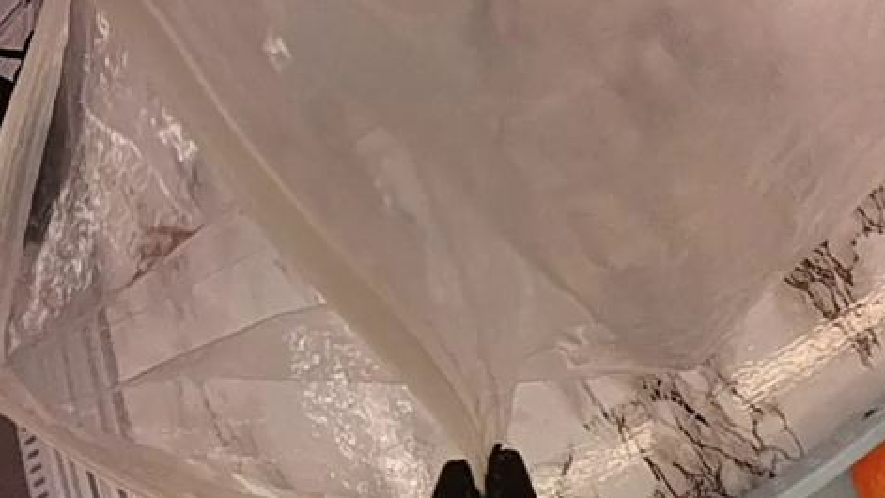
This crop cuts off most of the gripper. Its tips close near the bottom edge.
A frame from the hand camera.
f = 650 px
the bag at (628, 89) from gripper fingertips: 24.2 cm
